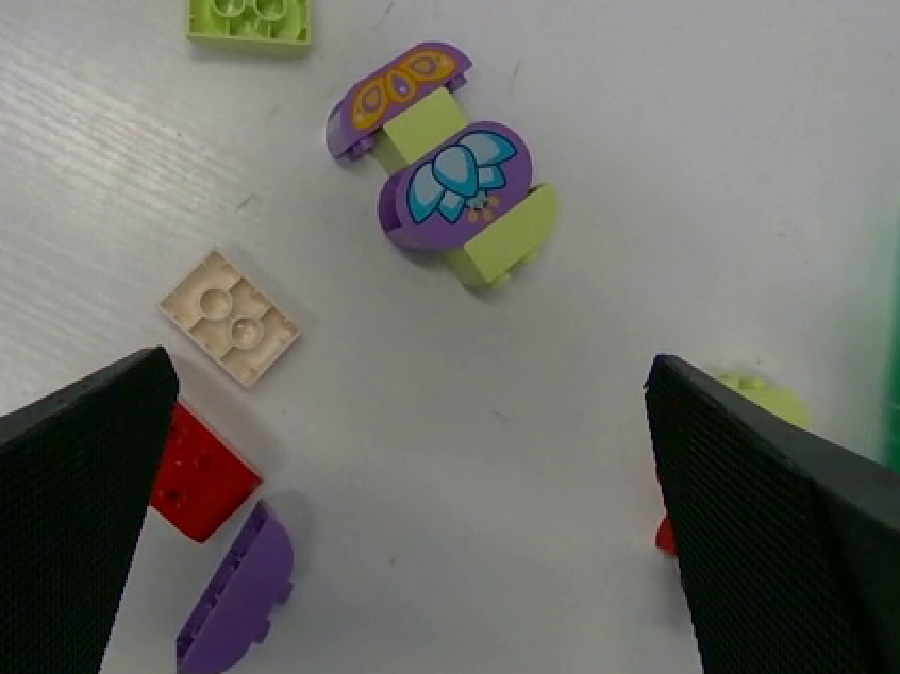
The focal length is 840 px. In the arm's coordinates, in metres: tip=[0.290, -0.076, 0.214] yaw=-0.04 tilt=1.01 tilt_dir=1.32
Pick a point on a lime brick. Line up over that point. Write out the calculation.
Lime brick: pixel (250, 3)
Where the gripper would land: (271, 354)
Error right in the picture ≈ -0.014 m
Error up in the picture ≈ 0.140 m
Picture right, in the arm's axes = (cos(yaw), sin(yaw)) = (cos(-0.04), sin(-0.04)) = (0.999, -0.040)
Picture up, in the arm's axes = (-sin(yaw), cos(yaw)) = (0.040, 0.999)
Move = error right × picture right + error up × picture up = -0.014 × (0.999, -0.040) + 0.140 × (0.040, 0.999) = (-0.008, 0.140) m
Target = tip + move = (0.290, -0.076) + (-0.008, 0.140) = (0.282, 0.064) m
Distance to move = √((-0.008)² + 0.140²) = 0.140 m
Lined up before moving (within 0.02 m)? 0.140 ≥ 0.02, so no
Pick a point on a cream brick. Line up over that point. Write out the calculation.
Cream brick: pixel (228, 317)
Where the gripper would land: (271, 354)
Error right in the picture ≈ -0.018 m
Error up in the picture ≈ 0.013 m
Picture right, in the arm's axes = (cos(yaw), sin(yaw)) = (cos(-0.04), sin(-0.04)) = (0.999, -0.040)
Picture up, in the arm's axes = (-sin(yaw), cos(yaw)) = (0.040, 0.999)
Move = error right × picture right + error up × picture up = -0.018 × (0.999, -0.040) + 0.013 × (0.040, 0.999) = (-0.017, 0.014) m
Target = tip + move = (0.290, -0.076) + (-0.017, 0.014) = (0.273, -0.062) m
Distance to move = √((-0.017)² + 0.014²) = 0.022 m
Lined up before moving (within 0.02 m)? 0.022 ≥ 0.02, so no
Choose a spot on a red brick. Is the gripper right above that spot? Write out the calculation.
Red brick: pixel (205, 473)
Where the gripper would land: (271, 354)
Error right in the picture ≈ -0.025 m
Error up in the picture ≈ -0.042 m
Picture right, in the arm's axes = (cos(yaw), sin(yaw)) = (cos(-0.04), sin(-0.04)) = (0.999, -0.040)
Picture up, in the arm's axes = (-sin(yaw), cos(yaw)) = (0.040, 0.999)
Move = error right × picture right + error up × picture up = -0.025 × (0.999, -0.040) + (-0.042) × (0.040, 0.999) = (-0.027, -0.041) m
Target = tip + move = (0.290, -0.076) + (-0.027, -0.041) = (0.263, -0.117) m
Distance to move = √((-0.027)² + (-0.041)²) = 0.049 m
Lined up (within 0.02 m)? 0.049 ≥ 0.02, so no
